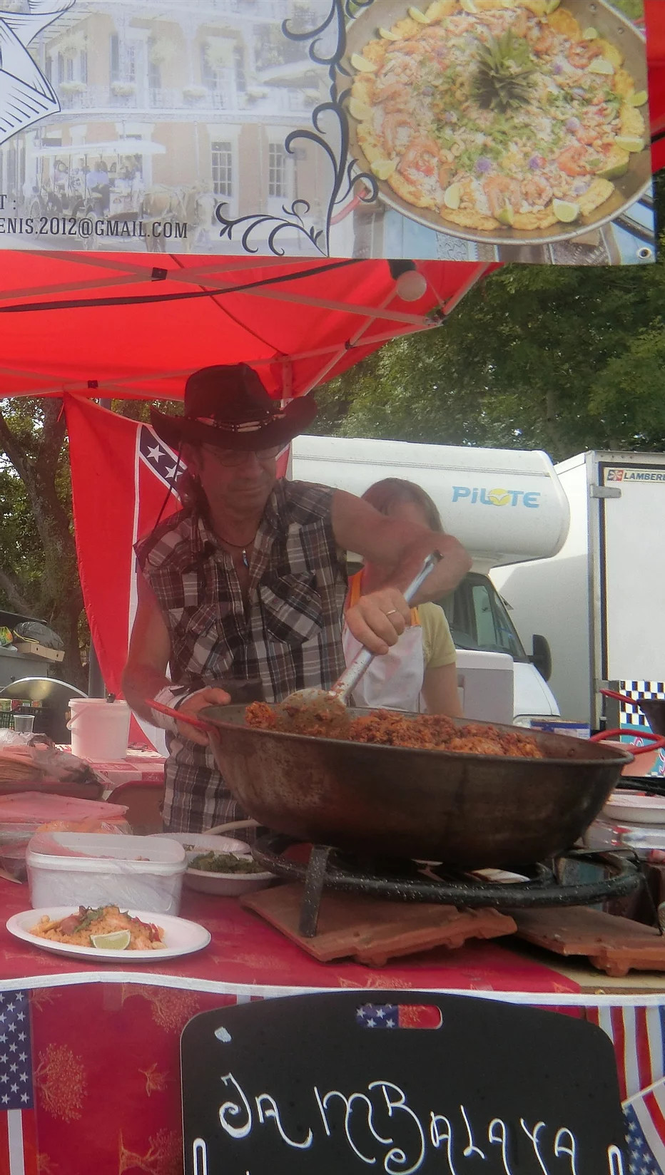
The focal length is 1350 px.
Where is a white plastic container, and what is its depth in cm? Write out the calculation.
Position in the image: (105, 870)
Endpoints: (27, 866), (183, 875)
Apparent size = sqrt((183 - 27)**2 + (875 - 866)**2) = 156 px
Physical size ~ 22.2 cm
Distance = focal length * physical size / apparent size = 1350 * 22.2 / 156 = 192.1 cm
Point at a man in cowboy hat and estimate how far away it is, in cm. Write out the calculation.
Position in the image: (254, 575)
Endpoints: (194, 828), (296, 402)
Apparent size = sqrt((296 - 194)**2 + (828 - 402)**2) = 438 px
Physical size ~ 97.8 cm
Distance = focal length * physical size / apparent size = 1350 * 97.8 / 438 = 301.4 cm
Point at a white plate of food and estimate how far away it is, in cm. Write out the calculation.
Position in the image: (106, 925)
Endpoints: (7, 925), (209, 939)
Apparent size = sqrt((209 - 7)**2 + (939 - 925)**2) = 202 px
Physical size ~ 26.9 cm
Distance = focal length * physical size / apparent size = 1350 * 26.9 / 202 = 179.8 cm
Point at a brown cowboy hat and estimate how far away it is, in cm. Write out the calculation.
Position in the image: (232, 413)
Endpoints: (150, 411), (315, 413)
Apparent size = sqrt((315 - 150)**2 + (413 - 411)**2) = 165 px
Physical size ~ 36.8 cm
Distance = focal length * physical size / apparent size = 1350 * 36.8 / 165 = 301.1 cm
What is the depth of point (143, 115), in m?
1.989
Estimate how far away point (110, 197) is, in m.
1.996
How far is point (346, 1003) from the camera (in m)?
1.684
